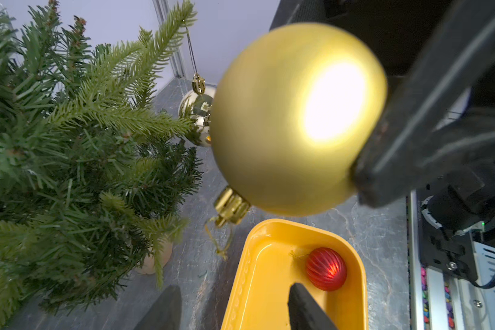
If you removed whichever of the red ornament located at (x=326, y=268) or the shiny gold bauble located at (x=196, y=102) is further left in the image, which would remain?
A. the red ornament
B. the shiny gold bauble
A

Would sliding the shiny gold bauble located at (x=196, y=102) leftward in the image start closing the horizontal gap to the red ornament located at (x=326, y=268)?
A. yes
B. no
B

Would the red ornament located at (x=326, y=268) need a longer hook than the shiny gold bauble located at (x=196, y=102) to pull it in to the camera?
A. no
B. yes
B

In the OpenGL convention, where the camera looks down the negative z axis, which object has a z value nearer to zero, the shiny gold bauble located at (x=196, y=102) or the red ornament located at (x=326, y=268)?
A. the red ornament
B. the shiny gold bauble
B

